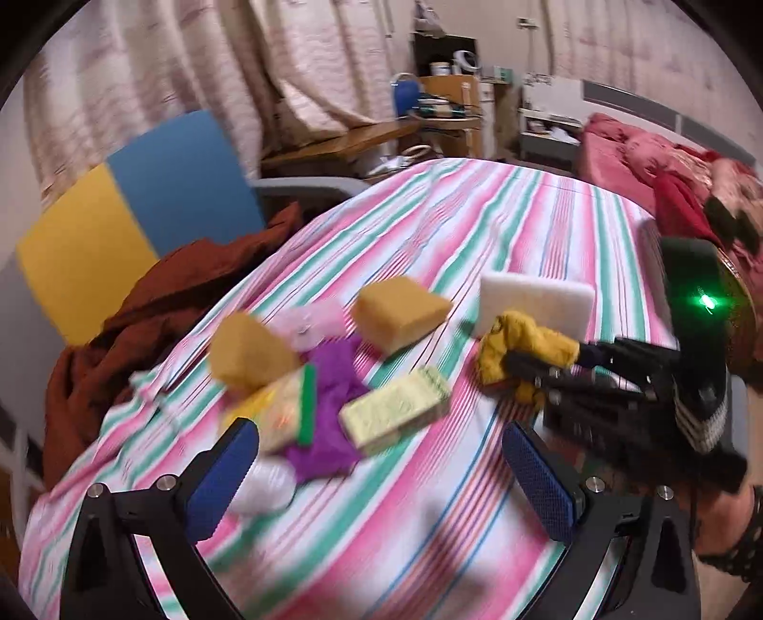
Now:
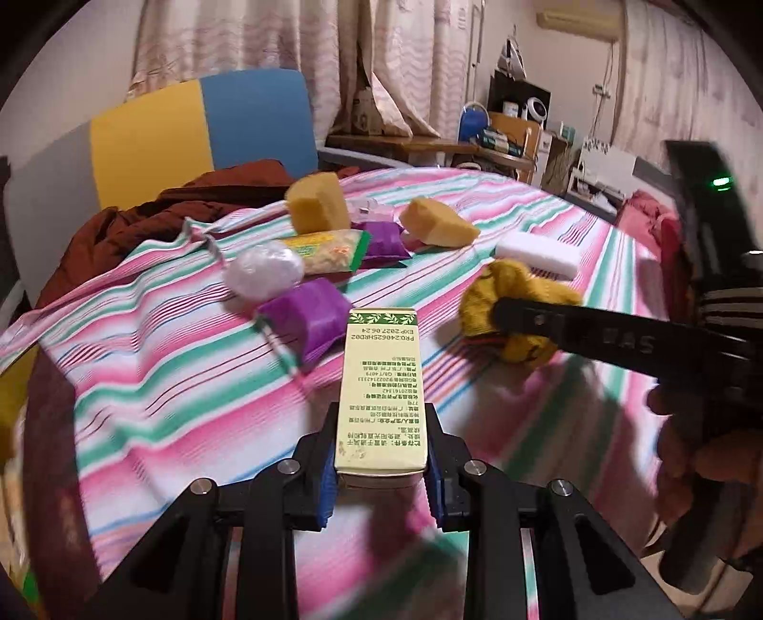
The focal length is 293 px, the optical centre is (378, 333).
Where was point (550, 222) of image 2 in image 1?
[527, 218]
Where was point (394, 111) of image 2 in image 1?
[318, 115]
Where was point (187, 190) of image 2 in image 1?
[128, 312]
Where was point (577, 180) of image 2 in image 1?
[529, 119]
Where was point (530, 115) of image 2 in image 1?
[462, 68]
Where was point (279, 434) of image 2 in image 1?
out of view
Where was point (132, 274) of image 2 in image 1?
[112, 453]
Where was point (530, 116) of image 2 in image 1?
[462, 69]
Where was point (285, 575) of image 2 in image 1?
on the gripper
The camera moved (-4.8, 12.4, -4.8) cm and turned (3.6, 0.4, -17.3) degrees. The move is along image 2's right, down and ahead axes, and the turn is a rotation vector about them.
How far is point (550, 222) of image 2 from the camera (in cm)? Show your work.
Same point in image 1: (527, 218)
Lens distortion: too large to triangulate
Depth by eye ≈ 43.1 cm
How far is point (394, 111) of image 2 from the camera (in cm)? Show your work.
Same point in image 1: (318, 115)
Lens distortion: too large to triangulate
Depth by eye ≈ 94.8 cm
